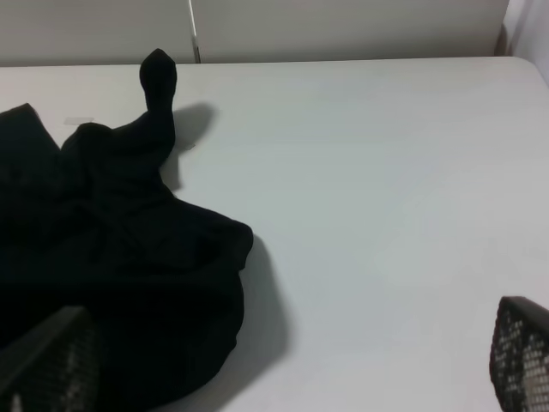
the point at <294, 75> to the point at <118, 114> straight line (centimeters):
22.4
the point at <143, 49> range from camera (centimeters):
68.8
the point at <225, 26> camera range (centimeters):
66.1
